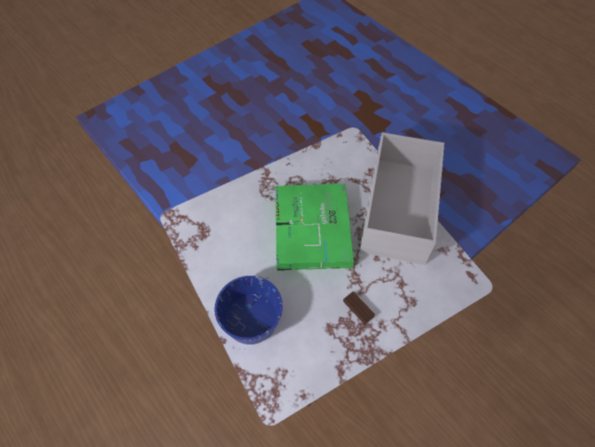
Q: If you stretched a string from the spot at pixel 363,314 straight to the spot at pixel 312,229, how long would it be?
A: 6.6 inches.
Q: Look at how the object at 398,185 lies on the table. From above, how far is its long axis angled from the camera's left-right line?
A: 77 degrees.
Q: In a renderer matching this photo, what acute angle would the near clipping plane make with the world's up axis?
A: 58 degrees.
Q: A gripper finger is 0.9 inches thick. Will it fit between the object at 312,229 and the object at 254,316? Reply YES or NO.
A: YES.
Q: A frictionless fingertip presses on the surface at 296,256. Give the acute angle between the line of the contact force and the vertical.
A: 0 degrees.
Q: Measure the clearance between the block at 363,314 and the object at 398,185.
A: 3.1 inches.
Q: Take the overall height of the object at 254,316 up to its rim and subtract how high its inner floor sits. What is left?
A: 1.9 inches.
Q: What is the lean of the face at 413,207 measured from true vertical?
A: 90 degrees.
